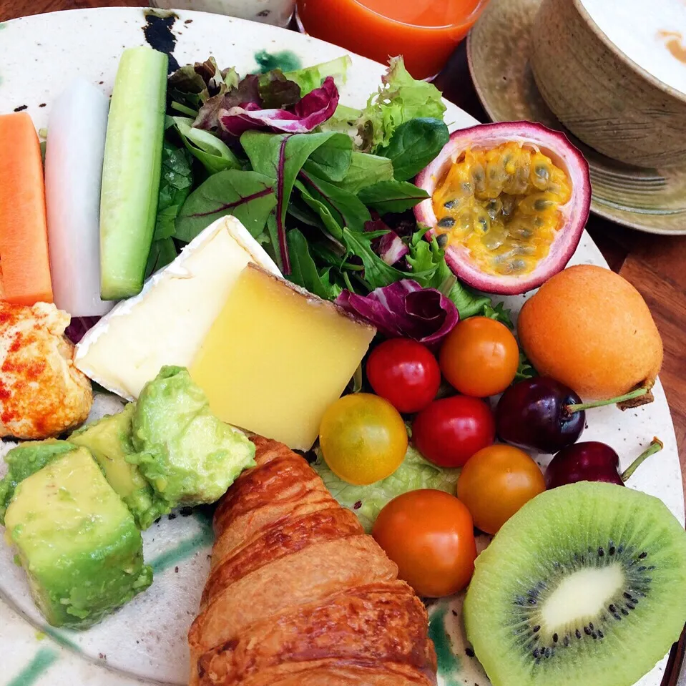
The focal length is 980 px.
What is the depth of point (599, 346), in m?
0.266
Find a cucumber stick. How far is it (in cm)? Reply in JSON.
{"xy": [132, 172], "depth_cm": 26.2}
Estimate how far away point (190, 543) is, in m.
0.250
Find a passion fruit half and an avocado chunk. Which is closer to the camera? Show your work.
Passion fruit half: at (506, 204), depth: about 29.2 cm
Avocado chunk: at (76, 542), depth: about 22.2 cm
Compare the depths: 22.2 < 29.2
Closer: avocado chunk
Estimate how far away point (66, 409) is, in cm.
24.9
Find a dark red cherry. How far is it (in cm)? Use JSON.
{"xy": [546, 413], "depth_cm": 26.0}
